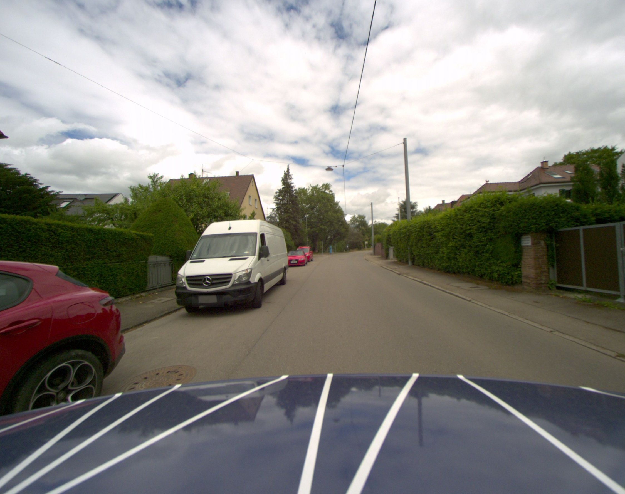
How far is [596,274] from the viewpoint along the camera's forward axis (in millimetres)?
5491

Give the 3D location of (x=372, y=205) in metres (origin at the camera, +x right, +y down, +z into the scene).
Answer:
(10.62, -7.21, 43.59)

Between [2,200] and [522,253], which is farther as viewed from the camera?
[2,200]

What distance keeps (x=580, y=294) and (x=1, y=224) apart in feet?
41.8

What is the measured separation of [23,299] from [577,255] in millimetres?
9840

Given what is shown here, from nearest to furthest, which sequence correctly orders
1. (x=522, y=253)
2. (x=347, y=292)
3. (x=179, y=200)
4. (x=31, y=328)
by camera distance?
(x=31, y=328), (x=522, y=253), (x=347, y=292), (x=179, y=200)

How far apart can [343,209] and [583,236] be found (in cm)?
5292

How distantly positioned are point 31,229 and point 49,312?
4729 mm

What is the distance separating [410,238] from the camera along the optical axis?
1665 centimetres

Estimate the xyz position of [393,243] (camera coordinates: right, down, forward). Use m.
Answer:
(7.11, -0.30, 21.52)

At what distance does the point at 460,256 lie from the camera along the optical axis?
1046 cm

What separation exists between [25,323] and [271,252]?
6.82 metres

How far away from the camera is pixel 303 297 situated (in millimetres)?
8686

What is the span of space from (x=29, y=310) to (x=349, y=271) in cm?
1569

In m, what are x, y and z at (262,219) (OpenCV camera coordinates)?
(-7.39, -4.10, 38.65)

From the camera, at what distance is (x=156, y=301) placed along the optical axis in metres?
8.59

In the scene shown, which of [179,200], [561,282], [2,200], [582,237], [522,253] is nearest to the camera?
[582,237]

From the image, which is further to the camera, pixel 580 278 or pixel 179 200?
pixel 179 200

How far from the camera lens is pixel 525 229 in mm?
6610

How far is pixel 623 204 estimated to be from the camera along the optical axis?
8108 mm

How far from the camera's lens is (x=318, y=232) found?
53051 millimetres

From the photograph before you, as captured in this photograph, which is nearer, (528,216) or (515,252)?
(528,216)

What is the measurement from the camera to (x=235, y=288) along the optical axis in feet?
20.0
